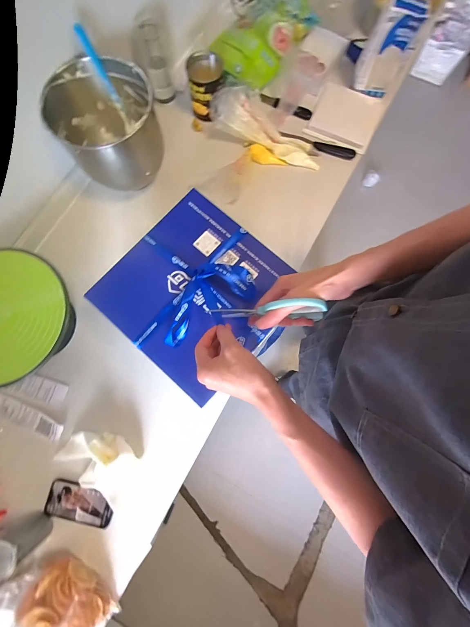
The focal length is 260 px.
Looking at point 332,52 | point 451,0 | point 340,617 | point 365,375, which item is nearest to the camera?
point 365,375

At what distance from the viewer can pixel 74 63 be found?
54.8 centimetres

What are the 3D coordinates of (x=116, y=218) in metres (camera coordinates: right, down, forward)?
(-0.313, -0.249, 0.692)

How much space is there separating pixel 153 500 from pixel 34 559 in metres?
0.255

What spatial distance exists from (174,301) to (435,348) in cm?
38.5

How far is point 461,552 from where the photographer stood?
164mm

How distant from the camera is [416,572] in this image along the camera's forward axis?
0.213 meters

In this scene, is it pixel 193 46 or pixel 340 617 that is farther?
pixel 340 617

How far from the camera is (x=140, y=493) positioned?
60.0 centimetres

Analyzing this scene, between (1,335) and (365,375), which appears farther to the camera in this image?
(1,335)

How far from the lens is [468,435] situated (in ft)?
0.562

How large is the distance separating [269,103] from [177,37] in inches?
13.94

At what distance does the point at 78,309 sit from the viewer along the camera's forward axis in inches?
26.16

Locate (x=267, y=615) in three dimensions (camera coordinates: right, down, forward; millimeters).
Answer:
(159, 1483, 1289)

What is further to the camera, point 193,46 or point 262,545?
point 262,545

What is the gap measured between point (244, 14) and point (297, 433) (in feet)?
3.935

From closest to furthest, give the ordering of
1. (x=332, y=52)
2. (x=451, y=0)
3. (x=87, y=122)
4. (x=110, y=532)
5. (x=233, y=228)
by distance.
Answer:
(x=233, y=228) < (x=110, y=532) < (x=87, y=122) < (x=332, y=52) < (x=451, y=0)

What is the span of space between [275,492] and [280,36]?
1.740 meters

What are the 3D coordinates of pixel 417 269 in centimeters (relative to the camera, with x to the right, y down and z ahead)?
(23.2, -5.5, 33.3)

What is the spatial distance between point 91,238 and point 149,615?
5.715ft

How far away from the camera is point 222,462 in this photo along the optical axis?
1223mm

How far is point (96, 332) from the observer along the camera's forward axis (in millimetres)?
677

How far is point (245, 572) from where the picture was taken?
1.236 meters
